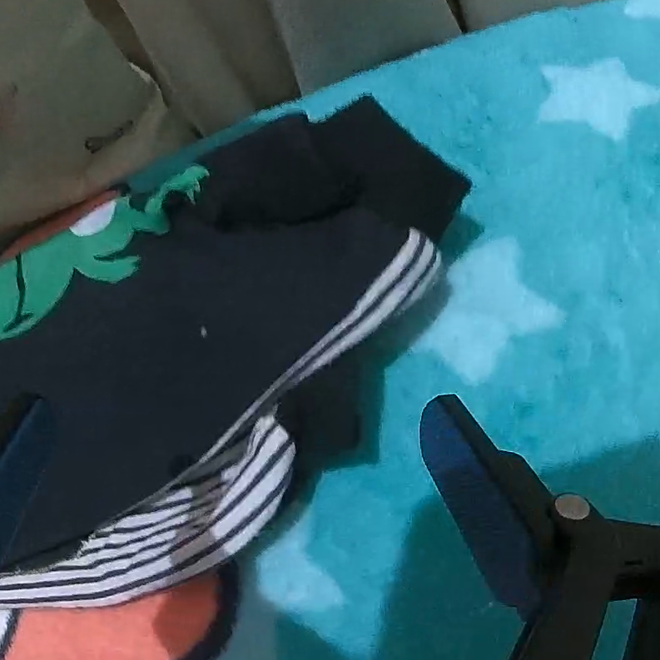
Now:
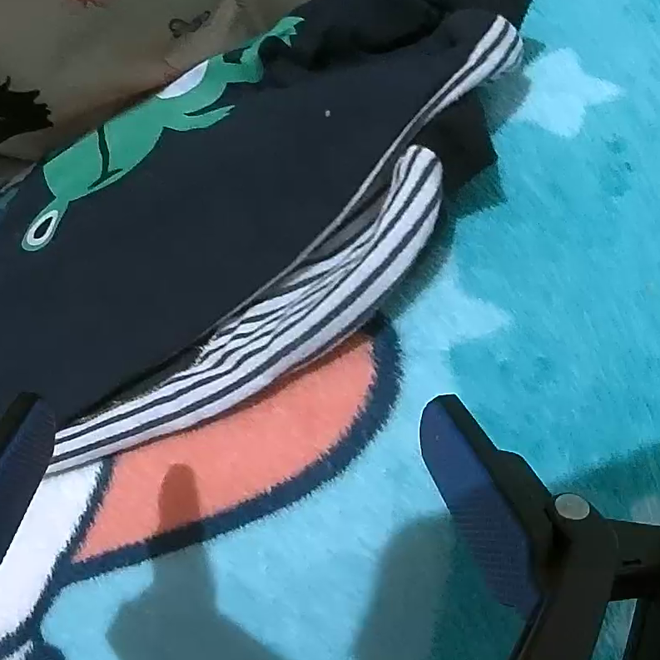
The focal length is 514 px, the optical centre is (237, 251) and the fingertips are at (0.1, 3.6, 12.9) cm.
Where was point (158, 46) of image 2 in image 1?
[74, 165]
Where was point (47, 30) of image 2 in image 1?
out of view
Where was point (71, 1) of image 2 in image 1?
out of view
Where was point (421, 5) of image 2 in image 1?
[331, 183]
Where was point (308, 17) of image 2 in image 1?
[213, 172]
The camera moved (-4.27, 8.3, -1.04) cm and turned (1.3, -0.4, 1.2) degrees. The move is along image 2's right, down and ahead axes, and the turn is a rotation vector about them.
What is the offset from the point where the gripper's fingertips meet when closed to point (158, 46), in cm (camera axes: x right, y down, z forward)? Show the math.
Match in image 1: (74, 165)
Lens distortion: too large to triangulate
Depth ≈ 28.7 cm
Right of the camera ≈ -4.7 cm
Down from the camera ≈ -12.3 cm
Offset = (right, down, depth) - fingertips = (-4.7, -12.3, 28.7) - (0.1, 3.6, 12.9) = (-4.8, -15.9, 15.8) cm
Between the fingers? no
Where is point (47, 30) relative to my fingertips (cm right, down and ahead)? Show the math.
Match in image 1: out of view, so can't triangulate
Depth ≈ 24.2 cm
Right of the camera ≈ -10.1 cm
Down from the camera ≈ -11.8 cm
Offset = (right, down, depth) - fingertips = (-10.1, -11.8, 24.2) - (0.1, 3.6, 12.9) = (-10.2, -15.4, 11.3) cm
Between the fingers? no
